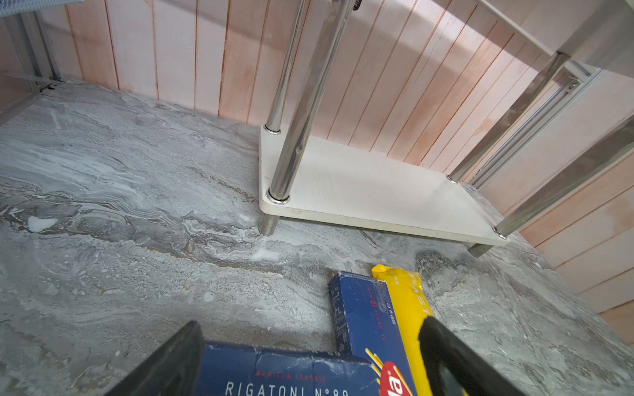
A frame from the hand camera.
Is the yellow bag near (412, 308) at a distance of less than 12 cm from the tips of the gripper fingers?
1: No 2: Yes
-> 1: No
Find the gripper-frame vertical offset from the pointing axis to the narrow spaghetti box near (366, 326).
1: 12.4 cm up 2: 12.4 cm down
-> 2: 12.4 cm down
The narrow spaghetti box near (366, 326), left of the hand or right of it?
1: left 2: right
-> 2: right
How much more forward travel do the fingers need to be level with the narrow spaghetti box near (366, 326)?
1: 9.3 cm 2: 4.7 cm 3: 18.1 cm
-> 1: 9.3 cm
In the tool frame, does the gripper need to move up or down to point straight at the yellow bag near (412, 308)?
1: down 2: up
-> 1: down
